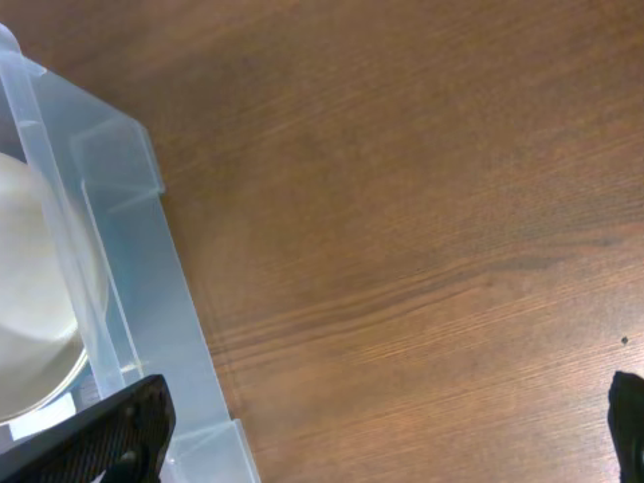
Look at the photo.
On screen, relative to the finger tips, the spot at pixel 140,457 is lower.
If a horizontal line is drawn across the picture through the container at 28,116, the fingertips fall below it.
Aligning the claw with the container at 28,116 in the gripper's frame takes 20.6 cm to the left and 3.3 cm up.
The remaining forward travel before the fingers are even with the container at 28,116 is 18.5 cm.
